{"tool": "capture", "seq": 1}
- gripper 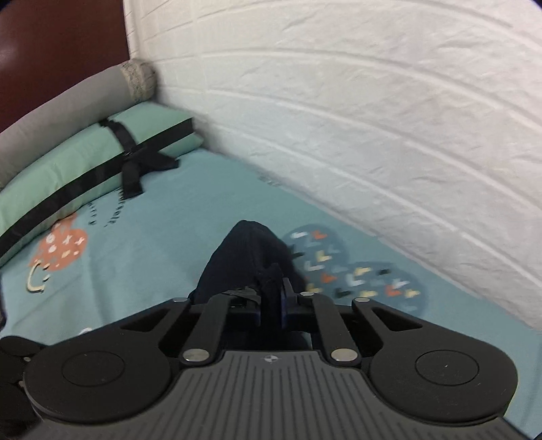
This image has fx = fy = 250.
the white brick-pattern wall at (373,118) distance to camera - 24.2 centimeters
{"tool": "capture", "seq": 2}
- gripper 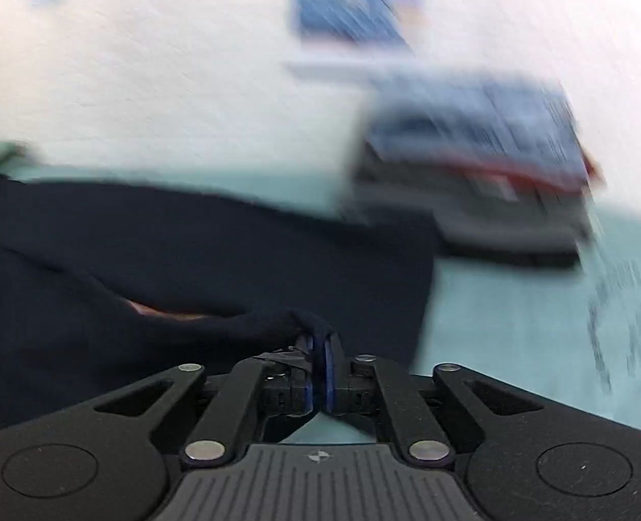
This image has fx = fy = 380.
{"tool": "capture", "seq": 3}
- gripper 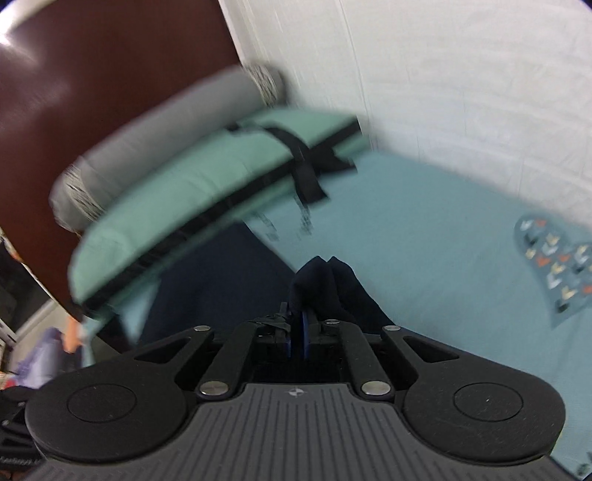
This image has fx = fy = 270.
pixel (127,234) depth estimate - 34.1 centimeters
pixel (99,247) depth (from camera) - 33.2 centimeters
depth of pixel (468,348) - 16.3 centimeters
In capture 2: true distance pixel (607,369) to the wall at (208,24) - 68.2 centimeters
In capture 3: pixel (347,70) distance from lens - 43.0 centimeters
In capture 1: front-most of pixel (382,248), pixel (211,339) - pixel (211,339)
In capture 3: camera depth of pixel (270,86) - 55.3 centimeters
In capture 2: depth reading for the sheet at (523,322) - 33.1 centimeters
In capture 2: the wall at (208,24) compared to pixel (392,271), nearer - pixel (392,271)
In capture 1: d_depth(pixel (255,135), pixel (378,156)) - 14.1 centimeters
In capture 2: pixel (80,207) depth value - 51.6 centimeters
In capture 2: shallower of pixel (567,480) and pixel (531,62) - pixel (567,480)
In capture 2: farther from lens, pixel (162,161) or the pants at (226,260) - pixel (162,161)
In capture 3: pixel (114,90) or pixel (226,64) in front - pixel (114,90)
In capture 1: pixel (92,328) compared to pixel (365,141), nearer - pixel (92,328)
